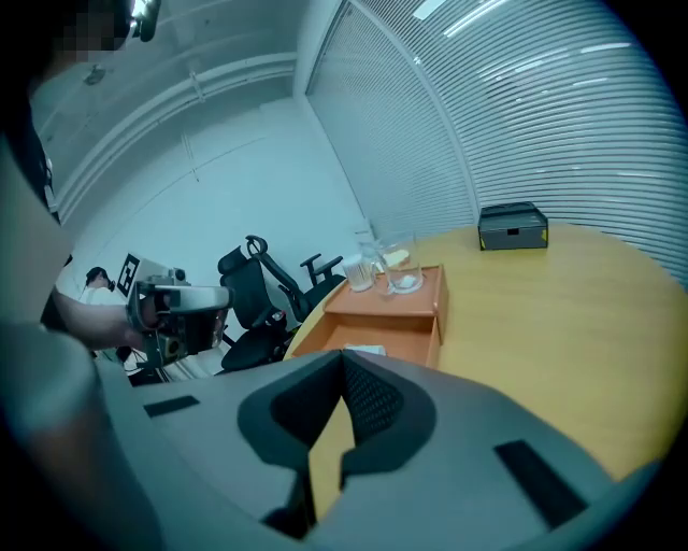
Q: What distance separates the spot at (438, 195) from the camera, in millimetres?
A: ~808 mm
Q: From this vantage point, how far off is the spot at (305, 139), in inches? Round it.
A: ~56 in
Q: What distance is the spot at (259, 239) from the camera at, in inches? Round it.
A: ~42 in
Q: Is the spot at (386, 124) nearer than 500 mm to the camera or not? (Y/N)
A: N
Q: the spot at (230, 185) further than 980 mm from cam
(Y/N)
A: Y
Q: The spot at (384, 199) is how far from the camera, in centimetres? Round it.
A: ~123 cm
